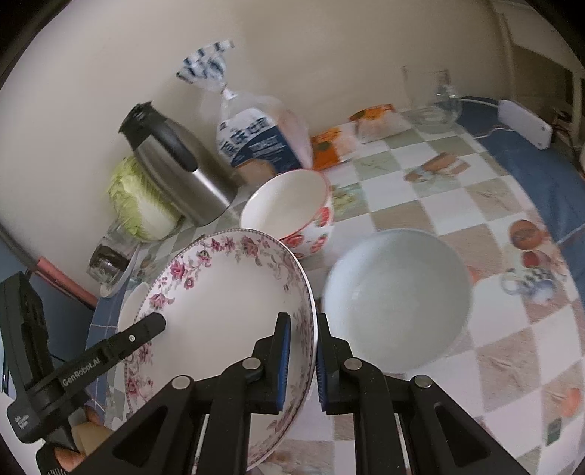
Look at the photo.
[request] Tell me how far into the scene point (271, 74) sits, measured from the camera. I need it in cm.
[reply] Approx. 37.0 centimetres.
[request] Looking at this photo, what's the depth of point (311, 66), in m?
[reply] Approx. 0.356 metres.
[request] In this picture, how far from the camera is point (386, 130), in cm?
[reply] Approx. 34.4 centimetres.
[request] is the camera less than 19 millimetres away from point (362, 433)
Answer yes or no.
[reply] No.
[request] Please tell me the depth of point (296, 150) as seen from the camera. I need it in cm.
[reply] Approx. 33.8 centimetres.
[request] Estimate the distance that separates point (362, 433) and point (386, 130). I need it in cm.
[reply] Approx. 41.1 centimetres.
